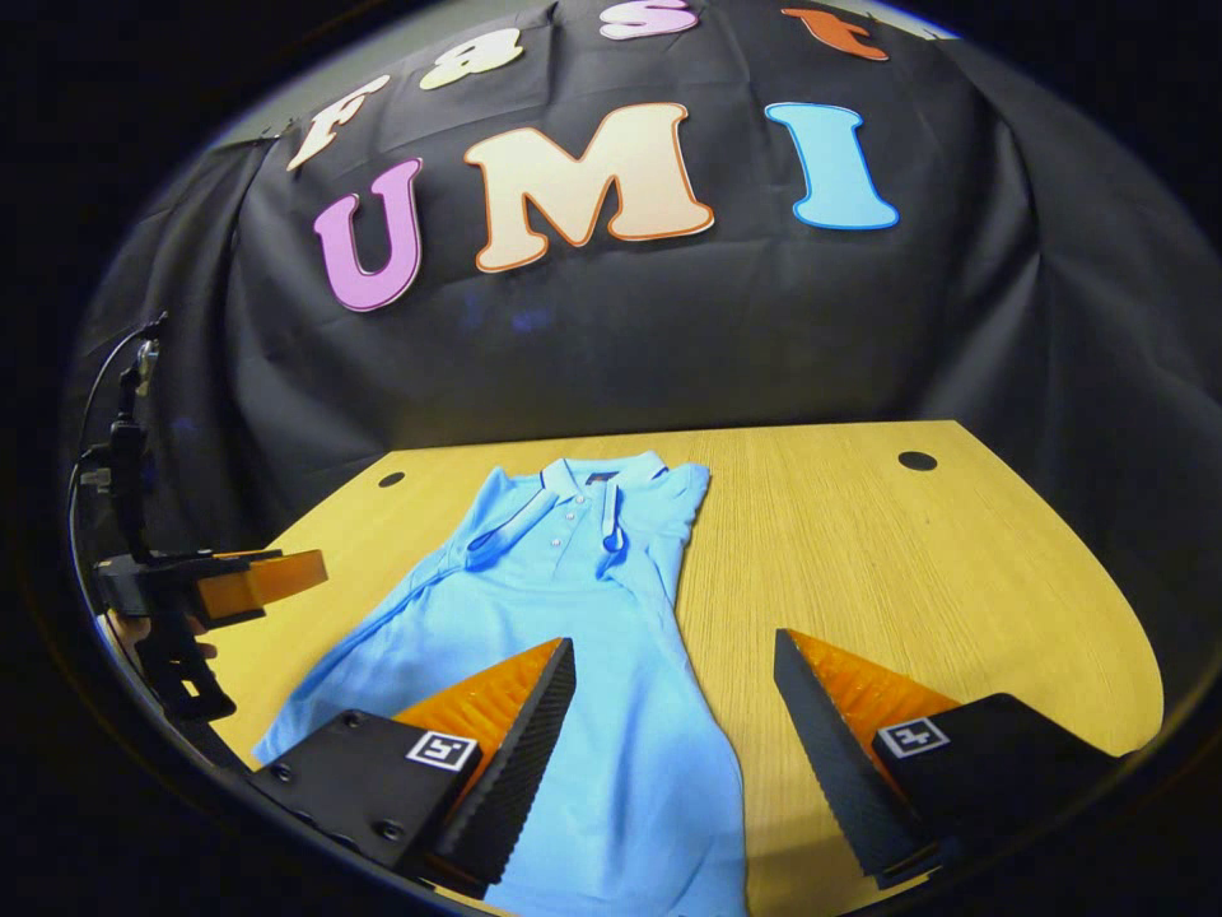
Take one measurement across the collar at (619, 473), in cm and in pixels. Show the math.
Actual size ≈ 17.1 cm
Edge pixels: (542, 480), (666, 469)
Size in pixels = sqrt((666 - 542)^2 + (480 - 469)^2) = 124 px
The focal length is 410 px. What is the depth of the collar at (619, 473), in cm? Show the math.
Distance = focal length * actual size / size in pixels = 410 * 17.1 / 124 = 56.5 cm
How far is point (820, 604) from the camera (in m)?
0.297
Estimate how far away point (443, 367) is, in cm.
59.2
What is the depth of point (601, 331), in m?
0.575
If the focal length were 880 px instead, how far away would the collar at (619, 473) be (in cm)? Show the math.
Distance = focal length * actual size / size in pixels = 880 * 17.1 / 124 = 121.4 cm
